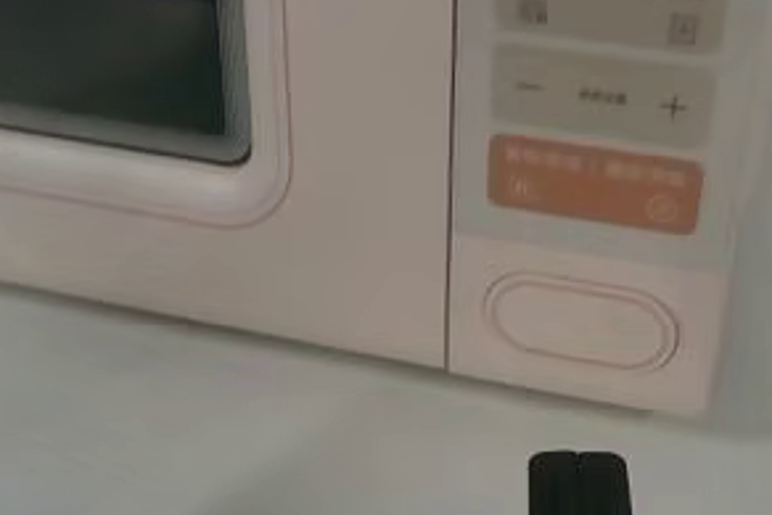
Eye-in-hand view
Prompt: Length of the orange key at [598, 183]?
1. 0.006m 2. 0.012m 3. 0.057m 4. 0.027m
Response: 3

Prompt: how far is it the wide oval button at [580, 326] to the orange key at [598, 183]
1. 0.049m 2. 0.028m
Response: 1

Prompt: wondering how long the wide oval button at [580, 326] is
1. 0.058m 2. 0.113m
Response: 1

